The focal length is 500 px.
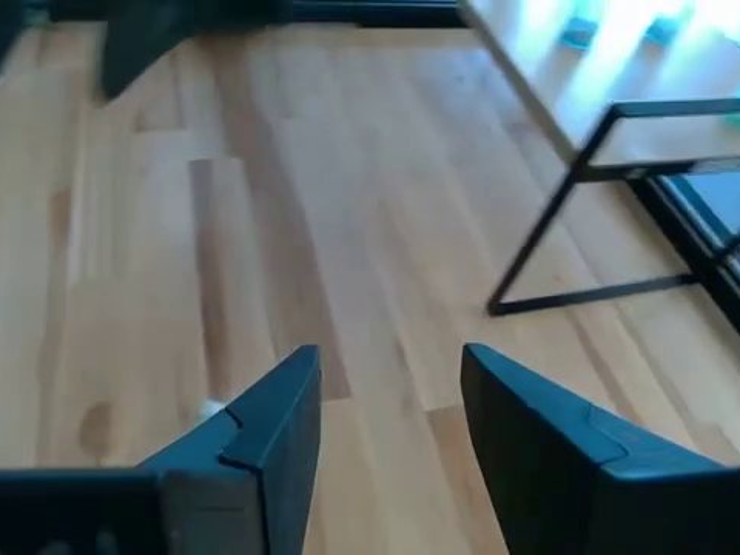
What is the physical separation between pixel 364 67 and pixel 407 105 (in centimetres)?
7.3

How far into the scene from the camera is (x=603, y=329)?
1.266 feet

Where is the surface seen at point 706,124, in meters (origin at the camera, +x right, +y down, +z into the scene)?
(0.196, -0.090, 0.296)

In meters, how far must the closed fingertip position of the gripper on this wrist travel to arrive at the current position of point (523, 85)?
0.248

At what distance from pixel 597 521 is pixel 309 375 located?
0.048 m

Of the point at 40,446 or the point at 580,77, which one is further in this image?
the point at 580,77

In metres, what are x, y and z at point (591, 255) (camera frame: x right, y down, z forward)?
(0.187, -0.019, 0.429)

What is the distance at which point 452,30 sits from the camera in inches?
24.07

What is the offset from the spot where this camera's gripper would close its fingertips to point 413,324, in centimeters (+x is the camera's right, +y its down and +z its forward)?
(2.4, 1.5, 25.0)

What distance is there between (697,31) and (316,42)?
356mm

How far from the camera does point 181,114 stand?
0.446 m

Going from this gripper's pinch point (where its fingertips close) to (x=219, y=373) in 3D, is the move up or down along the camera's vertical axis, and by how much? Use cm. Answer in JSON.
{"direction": "down", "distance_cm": 4.3}

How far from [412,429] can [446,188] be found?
0.729 feet

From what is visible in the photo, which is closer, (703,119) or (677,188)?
(703,119)

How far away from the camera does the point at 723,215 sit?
44.1 centimetres

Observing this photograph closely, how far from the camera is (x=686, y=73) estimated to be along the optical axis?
1.092 feet

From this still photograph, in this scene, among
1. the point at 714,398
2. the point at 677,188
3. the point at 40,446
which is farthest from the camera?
the point at 677,188

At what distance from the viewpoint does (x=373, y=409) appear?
0.318m

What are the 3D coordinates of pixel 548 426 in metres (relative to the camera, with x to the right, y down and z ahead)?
(0.025, 0.021, 0.071)

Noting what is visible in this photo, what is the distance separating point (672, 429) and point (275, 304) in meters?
0.287

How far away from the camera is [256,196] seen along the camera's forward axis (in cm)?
40.5

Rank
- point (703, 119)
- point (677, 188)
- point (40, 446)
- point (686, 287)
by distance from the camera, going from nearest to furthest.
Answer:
point (40, 446)
point (703, 119)
point (686, 287)
point (677, 188)

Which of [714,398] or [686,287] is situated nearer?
[714,398]

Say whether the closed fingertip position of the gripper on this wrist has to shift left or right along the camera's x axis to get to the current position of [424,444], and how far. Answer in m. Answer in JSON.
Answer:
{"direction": "right", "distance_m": 0.027}

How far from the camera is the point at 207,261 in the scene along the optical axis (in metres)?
0.360

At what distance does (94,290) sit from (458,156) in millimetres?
330

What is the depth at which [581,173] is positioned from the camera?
26.2 centimetres
